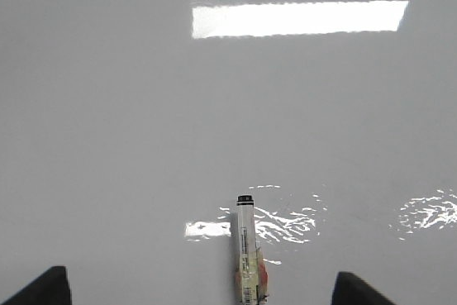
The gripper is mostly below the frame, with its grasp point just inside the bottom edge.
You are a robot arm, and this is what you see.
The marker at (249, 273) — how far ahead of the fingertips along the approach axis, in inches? 8.2 in.
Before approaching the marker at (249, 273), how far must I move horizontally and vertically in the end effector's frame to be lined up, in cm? 4.4 cm right and 12.8 cm down.
